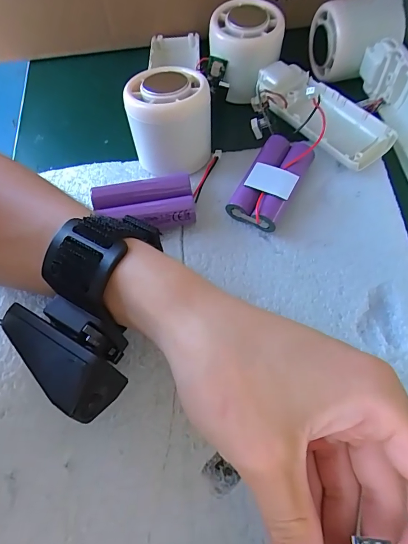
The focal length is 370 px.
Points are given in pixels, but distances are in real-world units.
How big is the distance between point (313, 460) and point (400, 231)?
0.155 meters

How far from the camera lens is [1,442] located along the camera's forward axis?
0.196 meters

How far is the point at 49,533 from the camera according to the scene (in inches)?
6.92

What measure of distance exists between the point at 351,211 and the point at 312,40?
0.169 metres

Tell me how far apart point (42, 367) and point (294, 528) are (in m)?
0.125

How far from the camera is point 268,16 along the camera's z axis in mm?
279

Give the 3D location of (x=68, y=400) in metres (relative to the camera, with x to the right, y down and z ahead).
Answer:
(-0.060, 0.057, 0.162)

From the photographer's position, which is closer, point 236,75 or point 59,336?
point 59,336

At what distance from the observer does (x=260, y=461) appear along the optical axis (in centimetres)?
12.2

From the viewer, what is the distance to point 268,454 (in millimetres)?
122

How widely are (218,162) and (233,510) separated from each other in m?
0.217

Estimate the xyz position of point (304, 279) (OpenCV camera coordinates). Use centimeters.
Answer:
(6.3, 0.4, 22.9)

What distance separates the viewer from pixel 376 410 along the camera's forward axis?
125mm

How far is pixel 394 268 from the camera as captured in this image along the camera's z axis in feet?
0.747

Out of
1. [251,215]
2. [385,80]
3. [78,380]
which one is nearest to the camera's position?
[78,380]

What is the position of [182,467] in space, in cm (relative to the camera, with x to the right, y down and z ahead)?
(-1.1, 10.0, 18.8)

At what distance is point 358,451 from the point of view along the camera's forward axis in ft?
0.484

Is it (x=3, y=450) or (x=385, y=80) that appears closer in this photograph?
(x=3, y=450)

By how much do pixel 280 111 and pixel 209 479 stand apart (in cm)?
24.4

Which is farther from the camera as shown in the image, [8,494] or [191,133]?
[191,133]

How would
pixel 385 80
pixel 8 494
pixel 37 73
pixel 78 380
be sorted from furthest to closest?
pixel 37 73 > pixel 385 80 > pixel 8 494 > pixel 78 380

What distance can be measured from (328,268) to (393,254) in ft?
0.137

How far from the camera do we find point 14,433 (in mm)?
196
